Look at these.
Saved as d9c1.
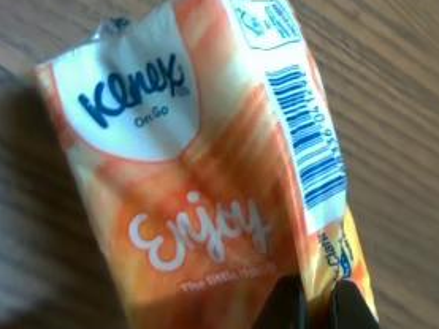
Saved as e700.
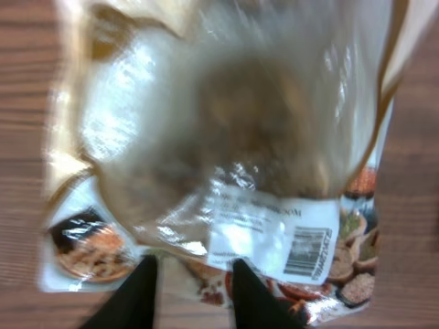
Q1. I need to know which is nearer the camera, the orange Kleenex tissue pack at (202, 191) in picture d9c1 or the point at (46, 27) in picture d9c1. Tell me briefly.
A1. the orange Kleenex tissue pack at (202, 191) in picture d9c1

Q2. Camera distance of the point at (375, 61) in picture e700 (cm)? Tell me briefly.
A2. Roughly 11.8 cm.

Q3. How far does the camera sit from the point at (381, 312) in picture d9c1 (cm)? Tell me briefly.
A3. Looks like 20.7 cm.

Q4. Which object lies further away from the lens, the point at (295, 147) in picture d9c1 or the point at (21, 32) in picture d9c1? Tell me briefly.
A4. The point at (21, 32) in picture d9c1, by depth.

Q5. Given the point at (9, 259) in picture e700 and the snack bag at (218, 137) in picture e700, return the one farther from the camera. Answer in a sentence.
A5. The farther one is the point at (9, 259) in picture e700.

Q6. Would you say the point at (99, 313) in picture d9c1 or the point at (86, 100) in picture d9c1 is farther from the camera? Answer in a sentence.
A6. The more distant is the point at (99, 313) in picture d9c1.

